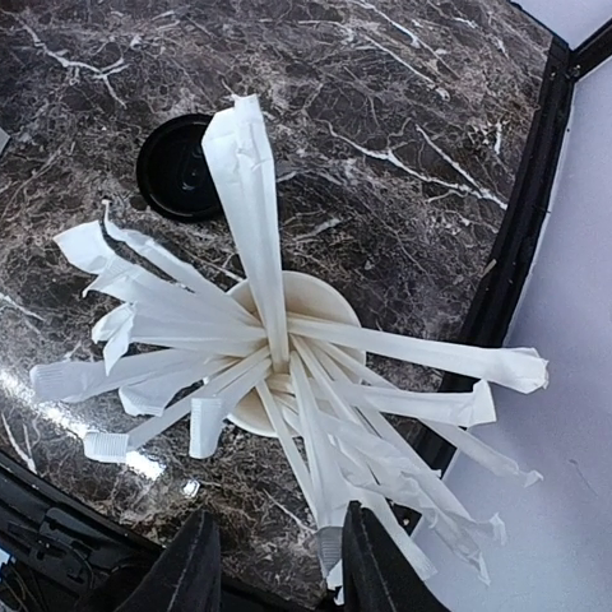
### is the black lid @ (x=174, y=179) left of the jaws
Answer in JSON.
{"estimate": true}

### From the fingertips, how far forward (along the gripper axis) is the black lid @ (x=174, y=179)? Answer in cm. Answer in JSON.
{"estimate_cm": 28}

